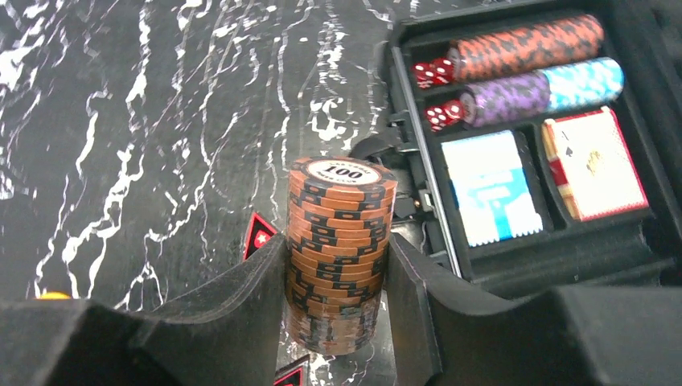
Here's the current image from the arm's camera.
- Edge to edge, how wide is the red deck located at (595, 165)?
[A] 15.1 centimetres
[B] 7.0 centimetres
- B
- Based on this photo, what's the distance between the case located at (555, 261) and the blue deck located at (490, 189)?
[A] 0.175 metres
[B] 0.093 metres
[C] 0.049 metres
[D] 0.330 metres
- B
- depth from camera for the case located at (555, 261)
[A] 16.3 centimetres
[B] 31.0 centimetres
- B
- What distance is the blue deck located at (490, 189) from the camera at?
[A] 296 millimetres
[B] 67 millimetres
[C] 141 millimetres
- A
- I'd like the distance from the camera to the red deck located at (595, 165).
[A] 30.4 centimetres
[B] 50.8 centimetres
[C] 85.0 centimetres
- A
